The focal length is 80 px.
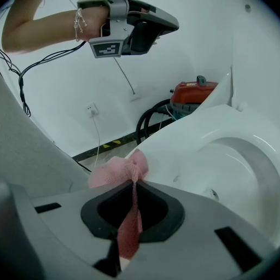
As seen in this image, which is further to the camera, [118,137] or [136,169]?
[118,137]

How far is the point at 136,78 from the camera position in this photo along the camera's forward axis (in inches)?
19.81

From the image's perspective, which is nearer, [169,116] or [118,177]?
[118,177]

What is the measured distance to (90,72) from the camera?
398 millimetres

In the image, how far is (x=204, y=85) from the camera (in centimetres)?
29.9

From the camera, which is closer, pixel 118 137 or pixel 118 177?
pixel 118 177

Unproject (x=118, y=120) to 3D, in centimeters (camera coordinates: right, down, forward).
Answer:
(-17.1, -15.9, 64.9)

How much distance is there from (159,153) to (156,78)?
62.9 centimetres

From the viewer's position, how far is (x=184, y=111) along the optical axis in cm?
38.5

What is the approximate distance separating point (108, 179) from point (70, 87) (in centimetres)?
68.3

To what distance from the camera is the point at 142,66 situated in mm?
460

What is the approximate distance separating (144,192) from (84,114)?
68.1 cm

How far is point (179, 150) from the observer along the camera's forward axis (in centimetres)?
12.7

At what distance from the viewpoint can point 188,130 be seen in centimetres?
14.7

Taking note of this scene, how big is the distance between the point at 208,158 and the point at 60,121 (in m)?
0.935

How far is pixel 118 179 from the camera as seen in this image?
0.350 feet

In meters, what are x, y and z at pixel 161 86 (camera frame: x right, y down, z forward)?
(0.172, -0.415, 0.573)

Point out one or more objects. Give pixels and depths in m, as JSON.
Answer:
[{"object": "red vacuum cleaner", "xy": [194, 92], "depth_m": 0.338}, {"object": "pink cloth", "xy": [115, 171], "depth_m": 0.111}]
